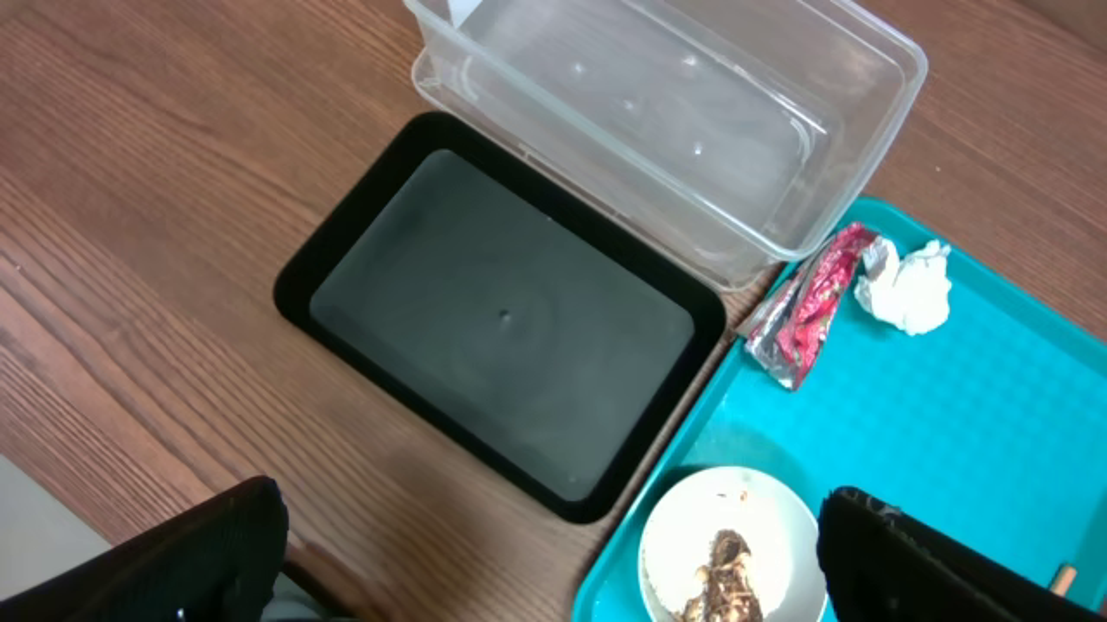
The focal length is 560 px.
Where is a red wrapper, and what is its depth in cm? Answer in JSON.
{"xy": [786, 329], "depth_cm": 40.2}
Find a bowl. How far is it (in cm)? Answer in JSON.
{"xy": [729, 498], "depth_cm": 38.4}
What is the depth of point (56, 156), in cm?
42.0
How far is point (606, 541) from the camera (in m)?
0.384
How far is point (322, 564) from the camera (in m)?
0.373
